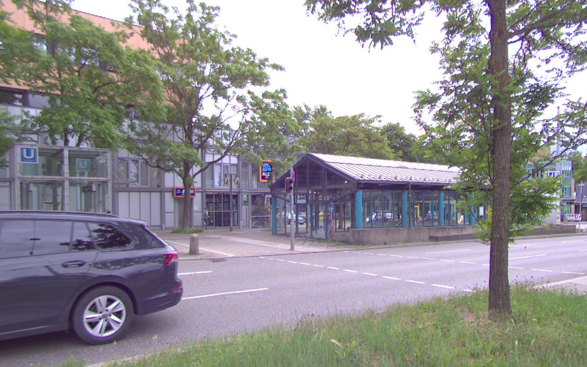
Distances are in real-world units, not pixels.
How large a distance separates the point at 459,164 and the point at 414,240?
15.5 m

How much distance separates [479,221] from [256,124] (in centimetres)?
2057

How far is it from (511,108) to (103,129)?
577 inches

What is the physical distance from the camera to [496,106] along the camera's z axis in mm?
4226

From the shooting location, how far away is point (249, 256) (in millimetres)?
13589

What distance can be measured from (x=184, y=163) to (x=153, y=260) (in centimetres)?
2196

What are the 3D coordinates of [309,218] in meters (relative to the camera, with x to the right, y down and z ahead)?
(0.85, 1.84, 21.50)

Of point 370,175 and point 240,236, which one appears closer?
point 370,175

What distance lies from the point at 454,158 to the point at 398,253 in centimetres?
952

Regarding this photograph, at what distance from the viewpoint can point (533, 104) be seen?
4.40m

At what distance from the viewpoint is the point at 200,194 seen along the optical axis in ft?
102

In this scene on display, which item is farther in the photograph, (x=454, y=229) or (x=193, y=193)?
(x=193, y=193)

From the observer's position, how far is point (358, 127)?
3159 centimetres

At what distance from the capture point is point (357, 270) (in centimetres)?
970

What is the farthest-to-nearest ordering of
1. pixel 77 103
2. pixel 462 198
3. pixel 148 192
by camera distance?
pixel 148 192, pixel 77 103, pixel 462 198

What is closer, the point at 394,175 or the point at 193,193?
the point at 394,175

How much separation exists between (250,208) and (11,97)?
838 inches

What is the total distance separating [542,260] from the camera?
11550 mm

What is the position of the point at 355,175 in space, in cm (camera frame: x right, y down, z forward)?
(297, -36, 1896)

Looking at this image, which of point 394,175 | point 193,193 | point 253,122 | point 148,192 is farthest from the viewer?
point 193,193

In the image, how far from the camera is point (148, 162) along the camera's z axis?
24144 millimetres

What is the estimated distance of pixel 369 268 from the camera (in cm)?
1018

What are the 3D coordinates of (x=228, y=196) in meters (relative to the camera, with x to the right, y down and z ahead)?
(-4.61, 0.90, 27.56)
